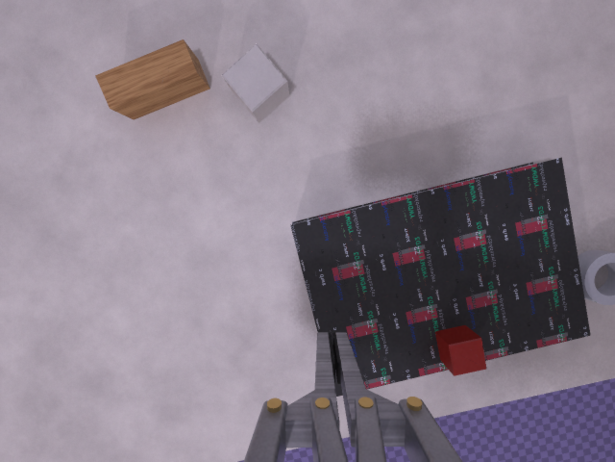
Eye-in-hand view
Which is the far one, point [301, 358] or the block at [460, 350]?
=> point [301, 358]
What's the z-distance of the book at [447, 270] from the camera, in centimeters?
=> 27.2
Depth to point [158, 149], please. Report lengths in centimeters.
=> 29.3
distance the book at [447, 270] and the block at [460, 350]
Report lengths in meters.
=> 0.066
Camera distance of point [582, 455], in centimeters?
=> 126.0
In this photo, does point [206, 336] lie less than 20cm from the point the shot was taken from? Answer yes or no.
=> No.
